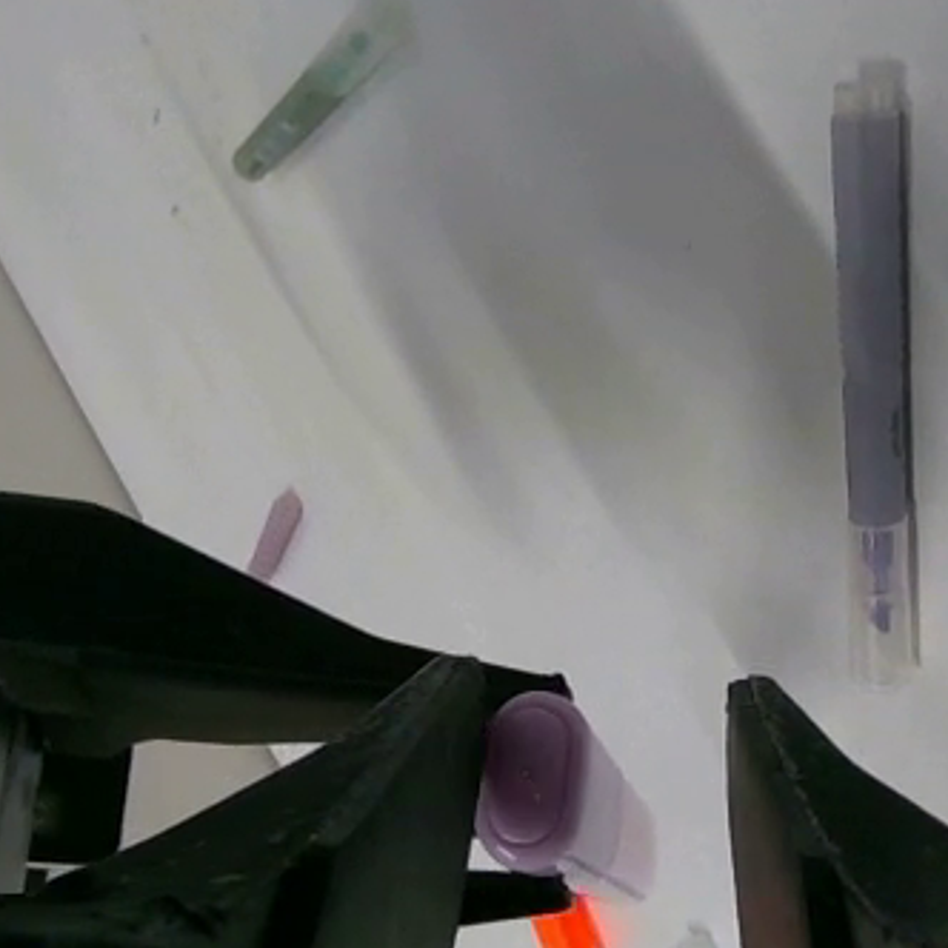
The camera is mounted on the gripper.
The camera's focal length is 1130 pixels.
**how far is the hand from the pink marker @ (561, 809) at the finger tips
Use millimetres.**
Approximately 16 millimetres.

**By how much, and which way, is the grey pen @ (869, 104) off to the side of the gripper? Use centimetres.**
Approximately 4.2 centimetres to the right.

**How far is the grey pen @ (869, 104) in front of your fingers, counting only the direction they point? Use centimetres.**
About 9.3 centimetres.

